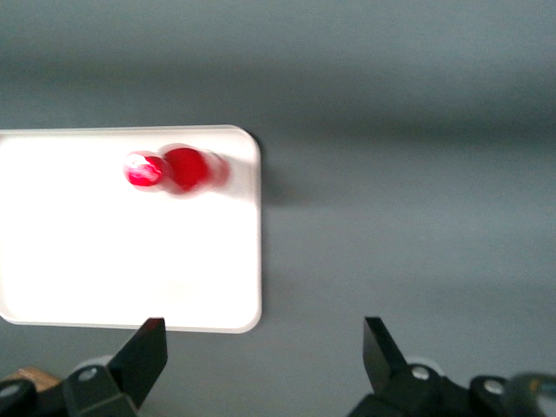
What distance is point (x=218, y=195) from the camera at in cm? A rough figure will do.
44 centimetres

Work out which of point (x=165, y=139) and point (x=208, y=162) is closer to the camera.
point (x=208, y=162)

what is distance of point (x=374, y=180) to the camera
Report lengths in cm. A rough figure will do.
42 centimetres

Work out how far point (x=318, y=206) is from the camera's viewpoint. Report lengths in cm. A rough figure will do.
43 centimetres

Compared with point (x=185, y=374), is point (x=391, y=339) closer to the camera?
yes

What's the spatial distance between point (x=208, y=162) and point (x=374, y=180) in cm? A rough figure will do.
21 centimetres

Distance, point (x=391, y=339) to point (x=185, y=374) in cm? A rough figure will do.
43 centimetres

